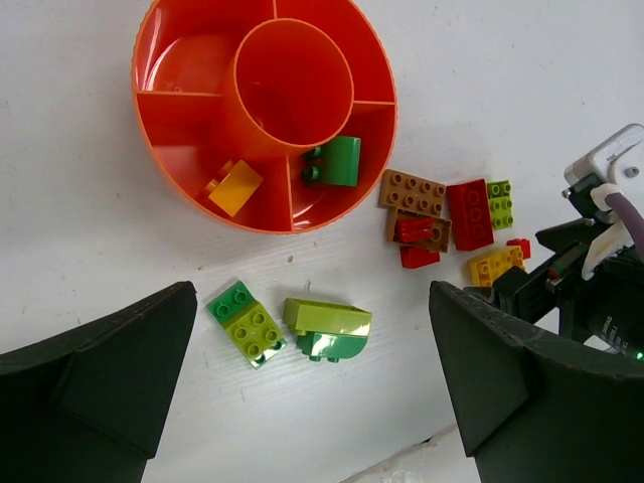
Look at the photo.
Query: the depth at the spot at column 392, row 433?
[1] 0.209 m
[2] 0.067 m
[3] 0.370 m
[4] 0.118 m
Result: 3
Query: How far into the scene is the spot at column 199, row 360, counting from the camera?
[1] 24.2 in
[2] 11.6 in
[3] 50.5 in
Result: 2
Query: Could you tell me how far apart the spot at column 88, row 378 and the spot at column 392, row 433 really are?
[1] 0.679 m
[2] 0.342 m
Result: 2
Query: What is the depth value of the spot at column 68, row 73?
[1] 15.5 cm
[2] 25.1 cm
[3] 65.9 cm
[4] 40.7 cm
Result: 2
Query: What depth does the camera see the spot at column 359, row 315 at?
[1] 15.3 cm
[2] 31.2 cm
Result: 2
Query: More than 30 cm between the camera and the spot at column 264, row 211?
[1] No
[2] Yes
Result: 1
